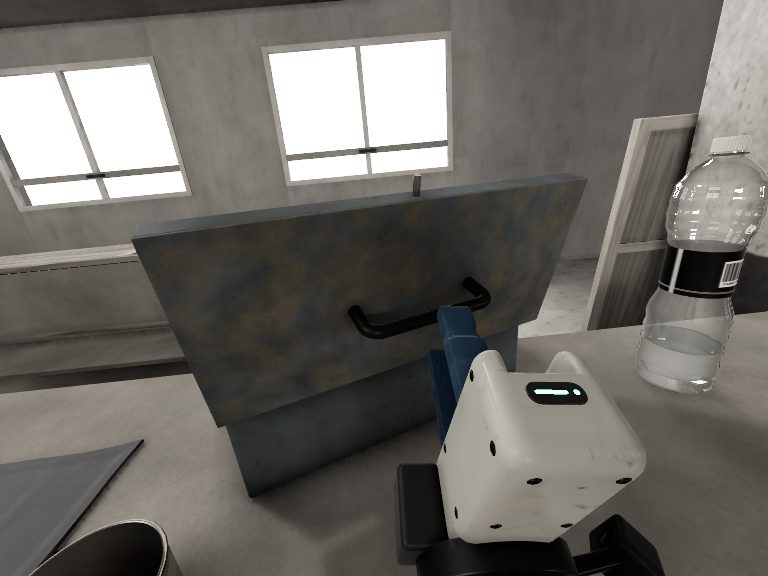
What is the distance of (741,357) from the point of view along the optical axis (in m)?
0.490

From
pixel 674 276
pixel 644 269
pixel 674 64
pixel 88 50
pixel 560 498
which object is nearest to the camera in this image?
pixel 560 498

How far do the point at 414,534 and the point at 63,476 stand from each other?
1.616ft

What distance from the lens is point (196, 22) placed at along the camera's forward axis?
285.9 centimetres

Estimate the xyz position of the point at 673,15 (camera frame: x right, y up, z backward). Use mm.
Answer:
(2808, 2644, -3046)

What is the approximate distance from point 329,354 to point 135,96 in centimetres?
445.5

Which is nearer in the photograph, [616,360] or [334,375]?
[334,375]

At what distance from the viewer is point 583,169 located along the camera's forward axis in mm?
3482

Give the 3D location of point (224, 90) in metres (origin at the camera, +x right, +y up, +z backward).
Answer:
(-1.548, 1.916, -3.047)

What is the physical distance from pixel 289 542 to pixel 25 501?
1.066 feet

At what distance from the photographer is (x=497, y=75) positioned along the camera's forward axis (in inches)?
123.33

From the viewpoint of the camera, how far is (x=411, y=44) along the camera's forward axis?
128.90 inches

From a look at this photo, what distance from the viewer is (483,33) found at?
9.872 ft

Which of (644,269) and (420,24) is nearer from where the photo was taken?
(644,269)

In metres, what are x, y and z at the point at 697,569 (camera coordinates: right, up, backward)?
(0.249, -0.224, -0.250)

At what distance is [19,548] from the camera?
0.309 m

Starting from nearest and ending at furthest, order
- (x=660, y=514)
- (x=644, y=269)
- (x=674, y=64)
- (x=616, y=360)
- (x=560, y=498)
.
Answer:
(x=560, y=498) → (x=660, y=514) → (x=616, y=360) → (x=644, y=269) → (x=674, y=64)

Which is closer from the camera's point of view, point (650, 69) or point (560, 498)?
point (560, 498)

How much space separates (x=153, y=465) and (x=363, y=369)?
314 mm

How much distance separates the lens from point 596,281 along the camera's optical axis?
45.56 inches

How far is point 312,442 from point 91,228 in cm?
441.7

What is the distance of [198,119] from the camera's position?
3116mm

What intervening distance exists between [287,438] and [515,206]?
33.0 centimetres
